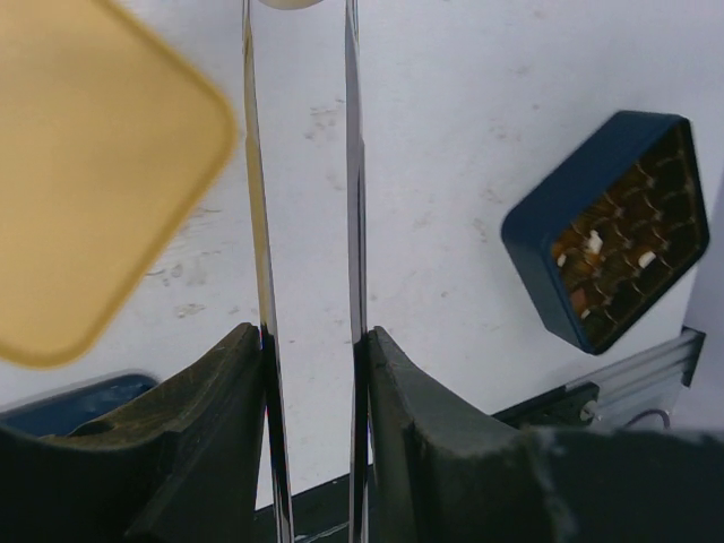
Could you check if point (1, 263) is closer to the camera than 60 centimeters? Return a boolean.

True

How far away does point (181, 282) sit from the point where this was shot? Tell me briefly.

Point (181, 282) sits about 34.7 centimeters away.

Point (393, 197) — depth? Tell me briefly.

About 40.6 centimeters from the camera.

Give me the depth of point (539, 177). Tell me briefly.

Looks like 47.5 centimeters.

